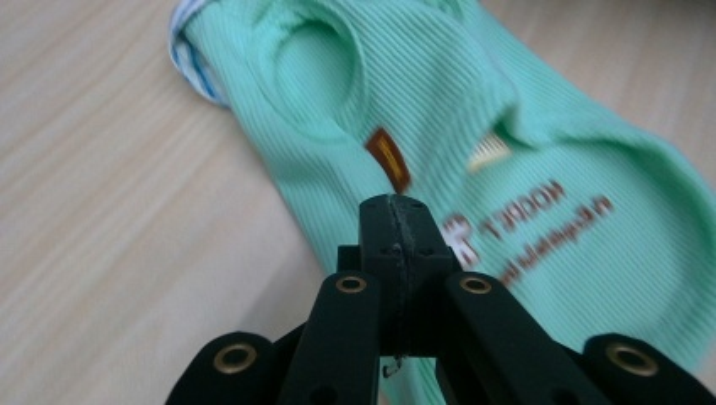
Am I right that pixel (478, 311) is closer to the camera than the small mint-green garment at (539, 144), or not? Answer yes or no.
Yes
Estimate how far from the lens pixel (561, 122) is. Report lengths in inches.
6.9 inches
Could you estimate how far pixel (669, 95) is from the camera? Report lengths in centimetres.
18.4 centimetres
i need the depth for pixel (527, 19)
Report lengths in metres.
0.203 metres
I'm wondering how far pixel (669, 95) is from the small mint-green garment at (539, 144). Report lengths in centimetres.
7.9 centimetres
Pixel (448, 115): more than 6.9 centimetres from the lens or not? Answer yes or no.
Yes
